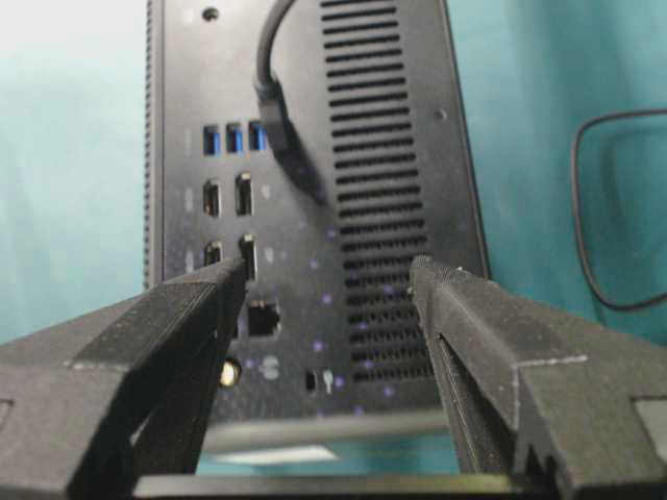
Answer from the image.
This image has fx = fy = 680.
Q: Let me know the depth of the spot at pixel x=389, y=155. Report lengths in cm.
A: 23.6 cm
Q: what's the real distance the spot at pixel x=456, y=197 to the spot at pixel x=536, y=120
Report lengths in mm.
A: 232 mm
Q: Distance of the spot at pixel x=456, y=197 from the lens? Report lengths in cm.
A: 22.9 cm
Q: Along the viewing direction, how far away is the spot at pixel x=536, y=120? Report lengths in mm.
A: 432 mm
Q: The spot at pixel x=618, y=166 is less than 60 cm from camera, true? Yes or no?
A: yes
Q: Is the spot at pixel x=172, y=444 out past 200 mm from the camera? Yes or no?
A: no
